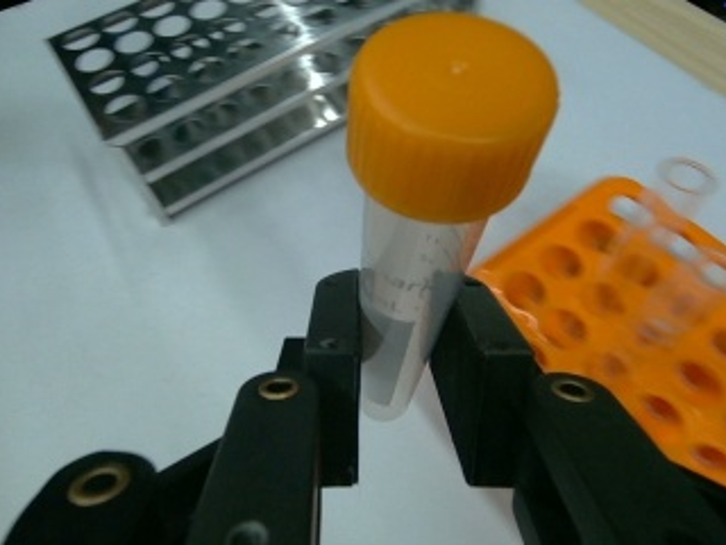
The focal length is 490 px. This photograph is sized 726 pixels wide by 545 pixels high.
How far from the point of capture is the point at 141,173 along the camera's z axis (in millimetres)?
262

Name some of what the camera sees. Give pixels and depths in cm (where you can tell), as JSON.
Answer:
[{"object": "white table", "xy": [94, 341], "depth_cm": 26.1}, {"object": "orange rack", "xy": [661, 341], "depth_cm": 19.6}, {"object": "clear orange-capped tube", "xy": [427, 228]}]

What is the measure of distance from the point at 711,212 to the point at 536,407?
28.0 cm

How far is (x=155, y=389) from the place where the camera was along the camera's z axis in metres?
0.25

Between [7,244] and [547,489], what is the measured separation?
340mm

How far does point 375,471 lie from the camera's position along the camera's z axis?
222mm

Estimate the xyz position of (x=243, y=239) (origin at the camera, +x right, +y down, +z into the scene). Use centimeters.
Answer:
(-7.0, -1.9, 28.9)

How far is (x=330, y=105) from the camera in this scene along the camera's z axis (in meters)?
0.32

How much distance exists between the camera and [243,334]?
0.26 m

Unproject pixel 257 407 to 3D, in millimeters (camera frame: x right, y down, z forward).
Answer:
(-14, 18, 65)

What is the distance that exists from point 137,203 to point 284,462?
0.963 feet

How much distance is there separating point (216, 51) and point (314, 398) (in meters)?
0.25

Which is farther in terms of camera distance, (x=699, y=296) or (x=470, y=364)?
(x=699, y=296)

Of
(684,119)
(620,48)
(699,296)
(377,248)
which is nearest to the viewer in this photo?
(377,248)

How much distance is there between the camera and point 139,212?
303mm

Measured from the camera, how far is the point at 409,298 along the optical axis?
70 millimetres

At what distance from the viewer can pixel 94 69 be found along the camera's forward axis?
0.26m

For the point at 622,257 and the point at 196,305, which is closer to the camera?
the point at 622,257
